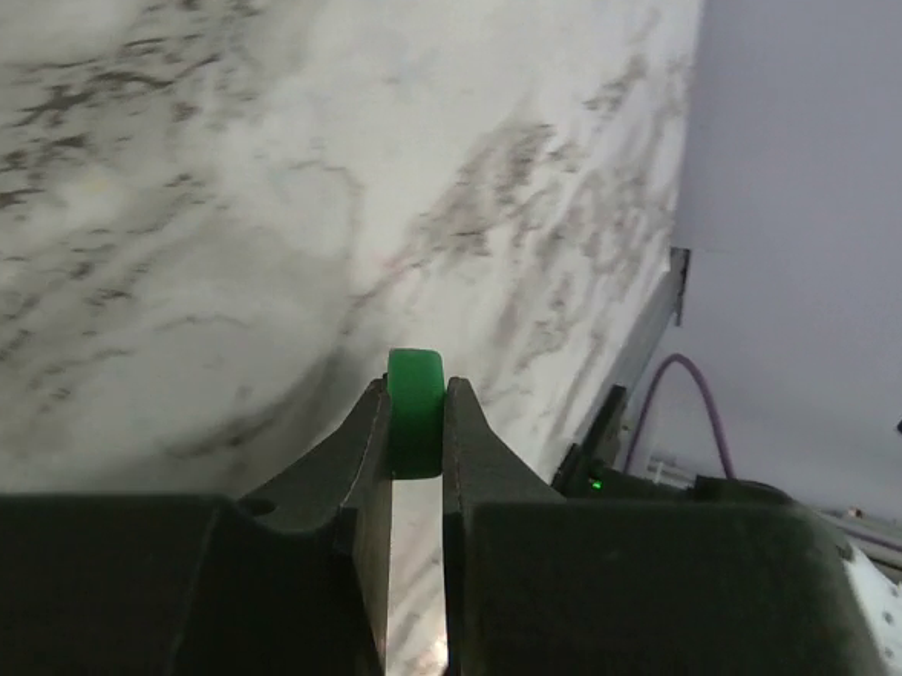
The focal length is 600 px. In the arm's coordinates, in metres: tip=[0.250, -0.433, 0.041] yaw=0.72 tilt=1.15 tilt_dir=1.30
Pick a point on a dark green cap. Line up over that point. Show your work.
Dark green cap: at (415, 428)
Going straight down, the gripper lands at: (360, 375)
Offset right in the picture ≈ -0.019 m (as if seen from straight overhead; perspective puts the point's pixel right of the landing spot)
Offset up in the picture ≈ 0.002 m
Picture right, in the arm's axes = (cos(yaw), sin(yaw)) = (cos(0.72), sin(0.72)) = (0.752, 0.659)
Picture up, in the arm's axes = (-sin(yaw), cos(yaw)) = (-0.659, 0.752)
Move = offset right × picture right + offset up × picture up = -0.019 × (0.752, 0.659) + 0.002 × (-0.659, 0.752) = (-0.016, -0.011) m
Target = tip + move = (0.250, -0.433) + (-0.016, -0.011) = (0.234, -0.444) m
Distance to move = √((-0.016)² + (-0.011)²) = 0.019 m
Lined up before the move (within 0.02 m)? 0.019 < 0.02, so yes
